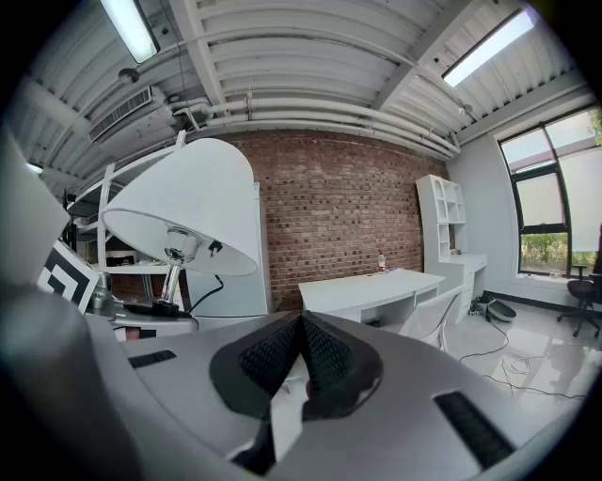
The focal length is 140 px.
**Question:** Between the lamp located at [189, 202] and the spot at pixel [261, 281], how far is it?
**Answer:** ~79.1 cm

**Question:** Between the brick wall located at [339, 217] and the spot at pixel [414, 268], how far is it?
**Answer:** ~133.5 cm

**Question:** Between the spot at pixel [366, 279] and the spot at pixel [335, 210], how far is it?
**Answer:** ~78.1 cm

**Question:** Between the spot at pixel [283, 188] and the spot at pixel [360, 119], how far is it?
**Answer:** ~127.3 cm

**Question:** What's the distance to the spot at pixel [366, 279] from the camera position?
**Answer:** ~123.7 cm

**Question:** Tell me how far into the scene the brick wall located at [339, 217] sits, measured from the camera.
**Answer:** ~152.2 cm

